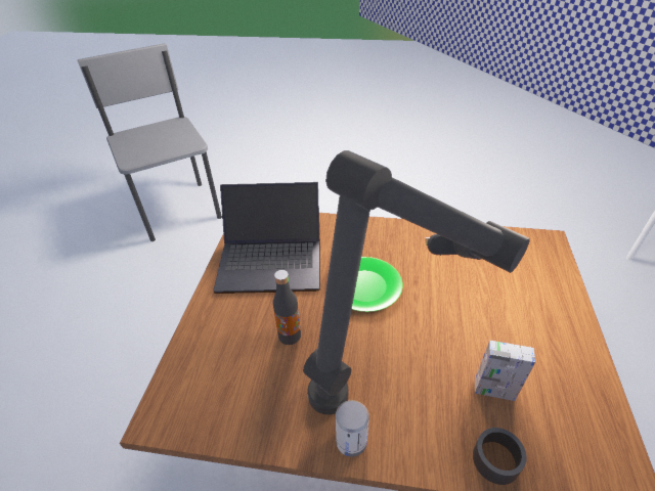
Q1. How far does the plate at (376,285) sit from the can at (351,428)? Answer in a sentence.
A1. It comes to 0.50 m.

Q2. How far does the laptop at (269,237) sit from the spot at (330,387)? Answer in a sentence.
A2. It comes to 0.62 m.

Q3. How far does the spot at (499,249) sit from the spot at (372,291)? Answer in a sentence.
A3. It comes to 0.51 m.

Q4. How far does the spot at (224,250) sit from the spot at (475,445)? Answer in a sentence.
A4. It comes to 0.89 m.

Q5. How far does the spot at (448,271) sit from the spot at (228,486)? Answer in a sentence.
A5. It comes to 1.02 m.

